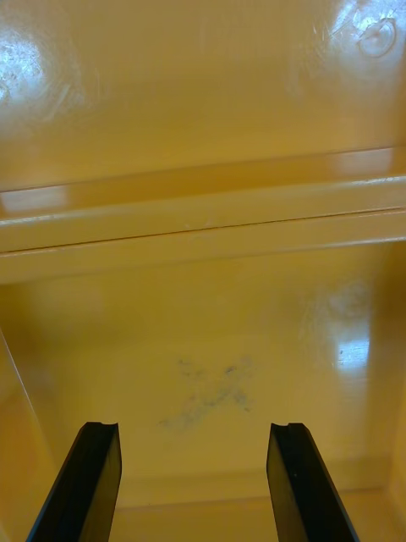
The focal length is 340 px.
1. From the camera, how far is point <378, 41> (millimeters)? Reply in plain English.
I'd estimate 174 mm.
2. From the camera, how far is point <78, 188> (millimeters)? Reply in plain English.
I'd estimate 186 mm.
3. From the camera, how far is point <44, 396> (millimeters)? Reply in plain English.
I'd estimate 262 mm.
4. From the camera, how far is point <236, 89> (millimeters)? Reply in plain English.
I'd estimate 181 mm.
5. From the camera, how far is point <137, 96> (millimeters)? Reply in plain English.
I'd estimate 181 mm.
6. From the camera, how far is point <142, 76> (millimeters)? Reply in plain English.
I'd estimate 178 mm.
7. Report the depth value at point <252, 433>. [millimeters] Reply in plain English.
Point <252, 433> sits about 281 mm away.
